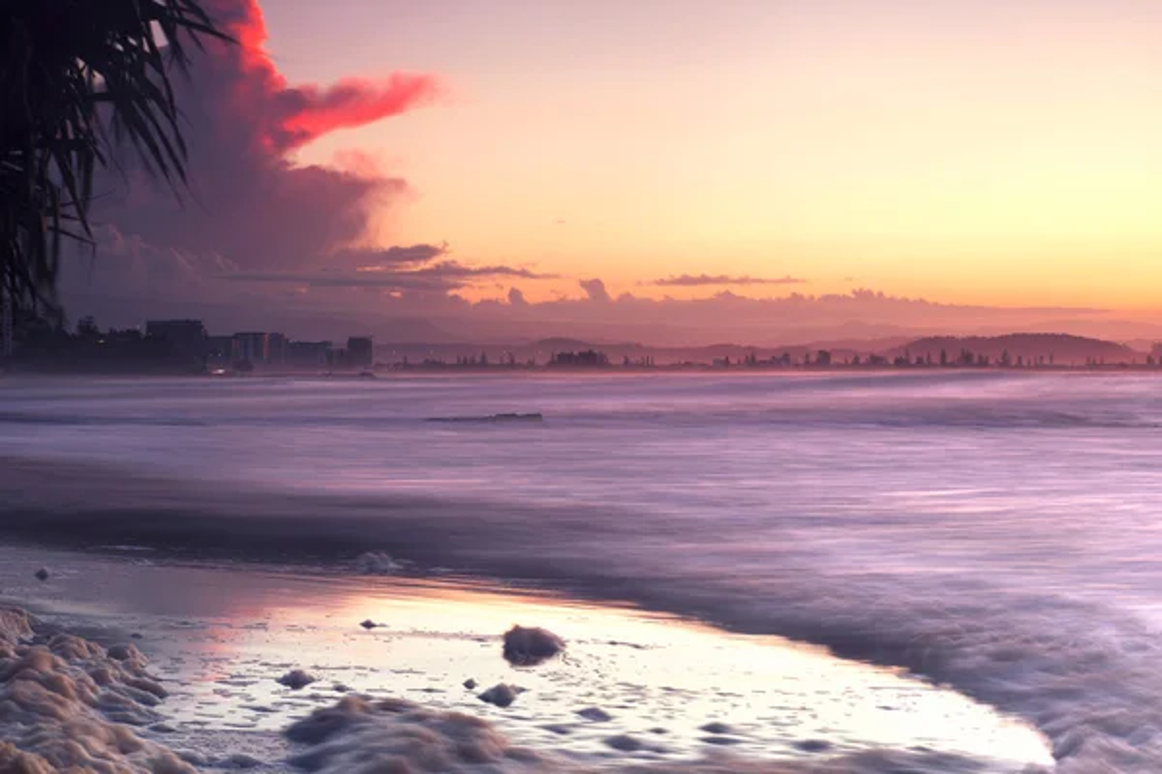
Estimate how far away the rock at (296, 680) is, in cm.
659.0
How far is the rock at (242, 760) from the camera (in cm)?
514.1
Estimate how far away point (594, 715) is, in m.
6.20
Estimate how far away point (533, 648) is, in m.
7.80
